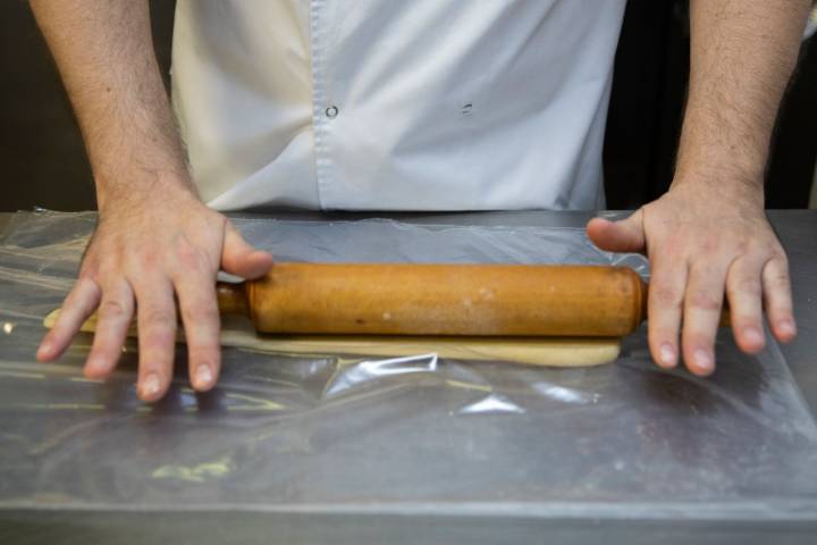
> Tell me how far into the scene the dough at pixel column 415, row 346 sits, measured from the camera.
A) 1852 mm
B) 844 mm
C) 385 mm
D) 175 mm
B) 844 mm
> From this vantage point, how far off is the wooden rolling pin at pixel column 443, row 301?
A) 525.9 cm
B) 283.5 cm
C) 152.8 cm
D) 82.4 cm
D) 82.4 cm
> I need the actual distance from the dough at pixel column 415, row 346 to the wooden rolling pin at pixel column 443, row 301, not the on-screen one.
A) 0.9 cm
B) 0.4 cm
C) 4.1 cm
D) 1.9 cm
C) 4.1 cm
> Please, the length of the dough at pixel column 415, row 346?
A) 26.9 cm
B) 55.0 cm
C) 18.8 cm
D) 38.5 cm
D) 38.5 cm
